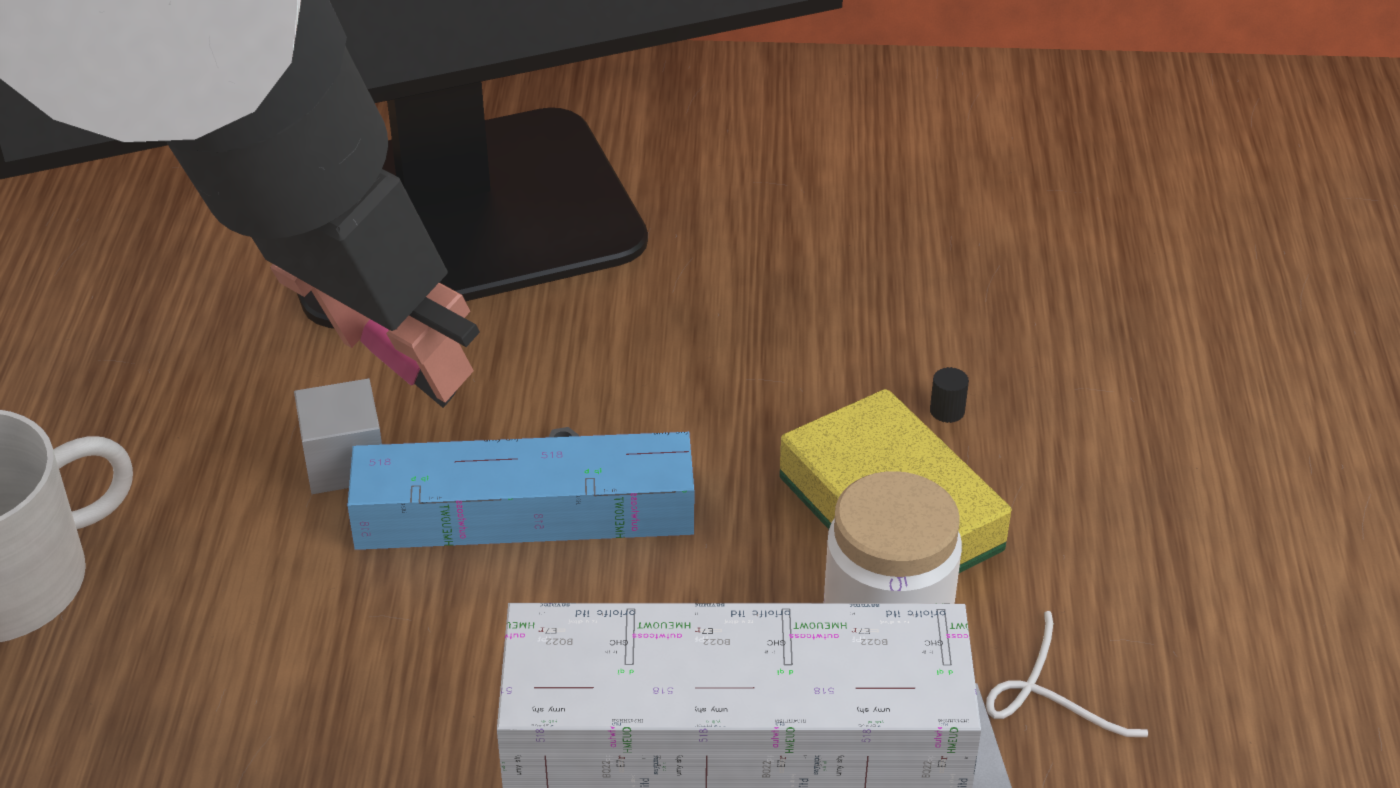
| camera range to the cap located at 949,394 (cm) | 115.8 |
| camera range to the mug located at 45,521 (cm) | 102.9 |
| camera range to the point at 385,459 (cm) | 109.8 |
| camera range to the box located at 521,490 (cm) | 108.2 |
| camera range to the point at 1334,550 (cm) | 110.0 |
